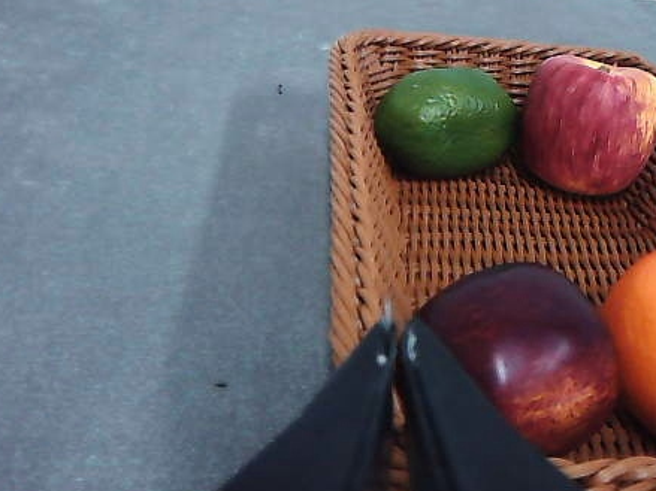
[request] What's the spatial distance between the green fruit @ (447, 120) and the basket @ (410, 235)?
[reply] Around 6.1 centimeters
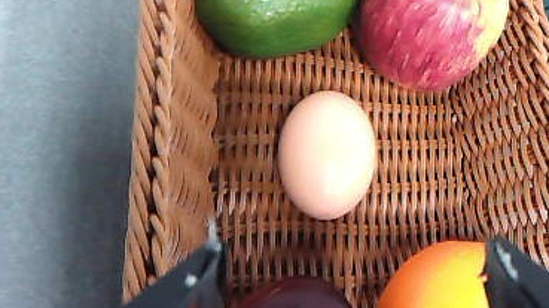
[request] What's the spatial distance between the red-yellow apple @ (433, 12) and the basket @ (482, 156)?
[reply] Around 8.4 centimeters
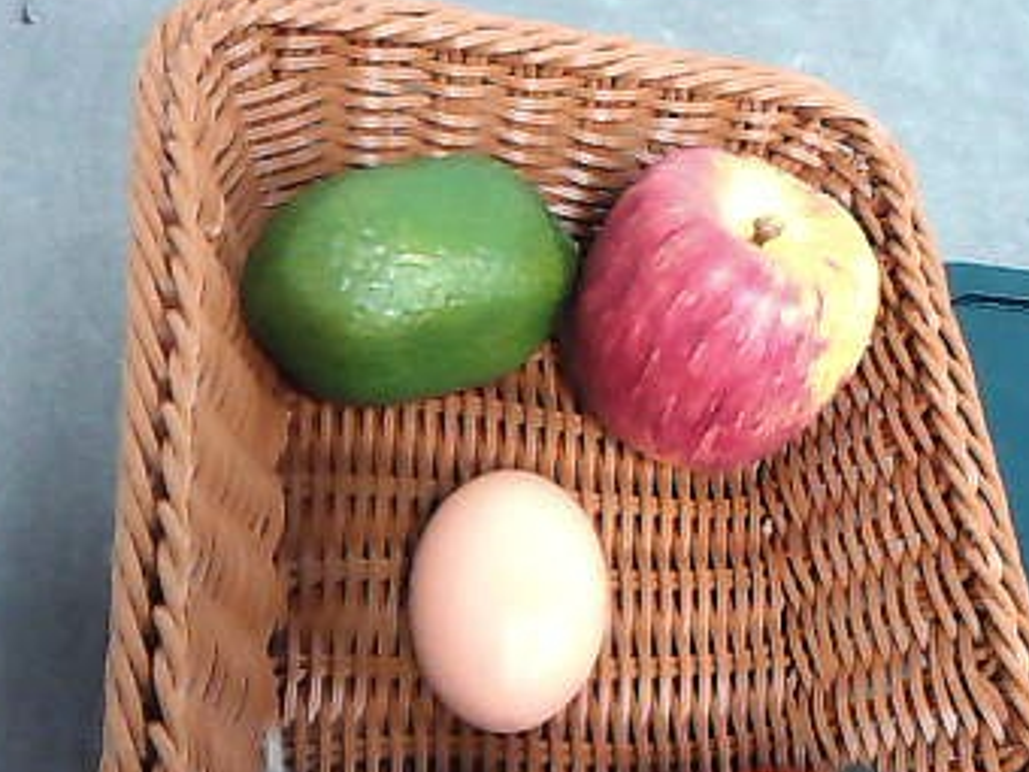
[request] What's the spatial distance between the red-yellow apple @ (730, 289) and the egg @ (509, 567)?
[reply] Around 8.0 centimeters
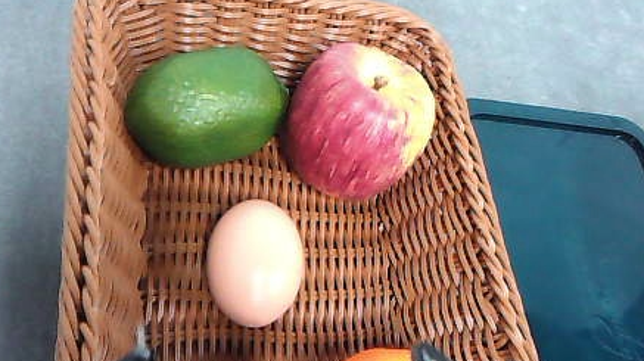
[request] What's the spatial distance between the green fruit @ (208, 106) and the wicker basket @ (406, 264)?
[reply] Around 13.1 centimeters
